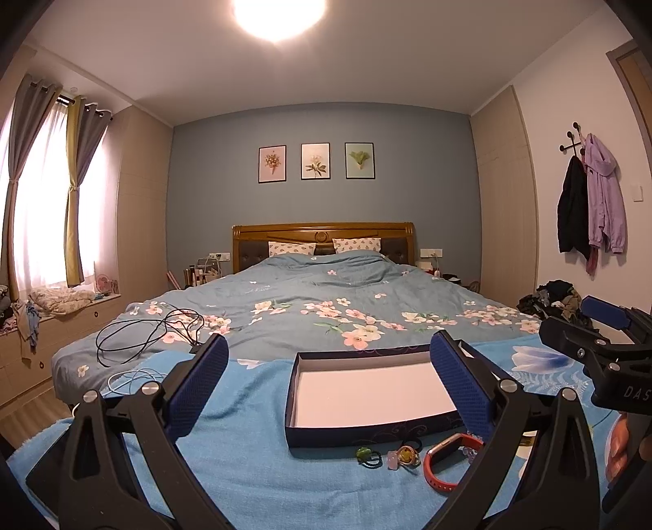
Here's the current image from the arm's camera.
1. Determine whether the spot at (534, 179) is positioned farther from the camera than the spot at (397, 187).
nope
2. Compute the depth of the spot at (249, 261) in camera coordinates. Use m.
Approximately 2.4m.
3. Is the spot at (247, 240) in excess of 1m from the lens?
yep
4. Find the distance between the spot at (276, 240) and the camera. Use m.
Roughly 2.4m.
5. camera to the spot at (279, 193) distance pls
Use m.
Looks like 2.4m.
6. How far do you reckon the spot at (276, 240) is from the spot at (397, 187)? Use m.
About 1.3m.
